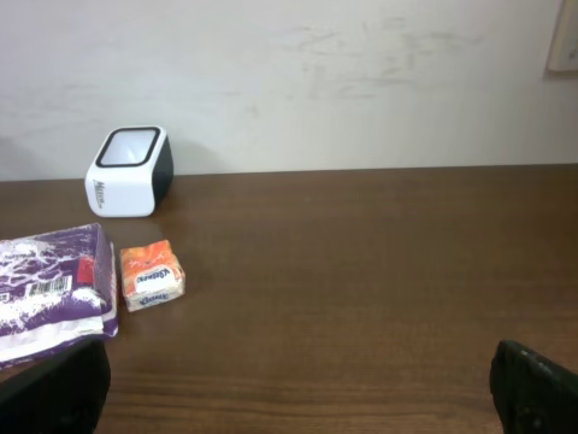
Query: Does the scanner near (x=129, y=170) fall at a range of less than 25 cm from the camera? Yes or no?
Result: no
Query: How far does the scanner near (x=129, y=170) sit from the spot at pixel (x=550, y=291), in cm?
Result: 49
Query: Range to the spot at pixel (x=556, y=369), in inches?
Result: 3
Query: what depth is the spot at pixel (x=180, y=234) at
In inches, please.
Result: 19
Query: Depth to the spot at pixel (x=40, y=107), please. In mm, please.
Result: 613
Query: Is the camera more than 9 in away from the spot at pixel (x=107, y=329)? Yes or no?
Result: yes
